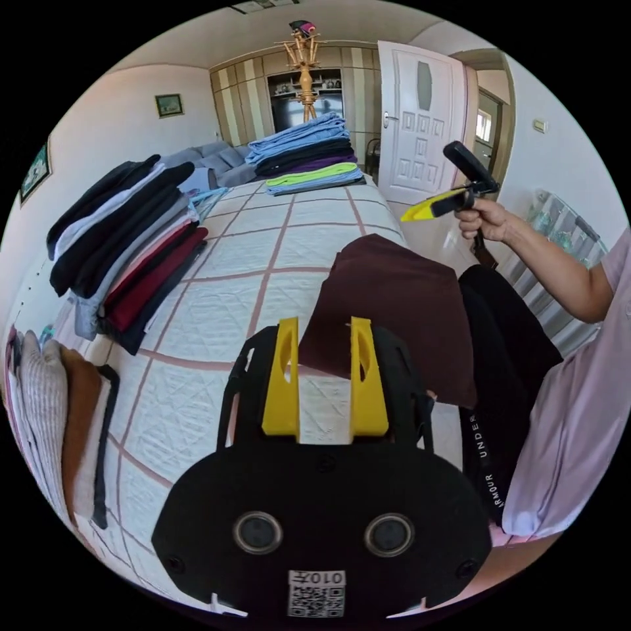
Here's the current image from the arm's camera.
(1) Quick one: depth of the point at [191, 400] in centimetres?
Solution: The camera is 22.8 cm from the point at [191, 400].
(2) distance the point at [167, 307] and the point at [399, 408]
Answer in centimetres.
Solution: Somewhere around 48.1 cm.
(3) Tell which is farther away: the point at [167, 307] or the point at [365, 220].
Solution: The point at [365, 220] is further away.
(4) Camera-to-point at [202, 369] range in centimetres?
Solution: 25.7 cm.
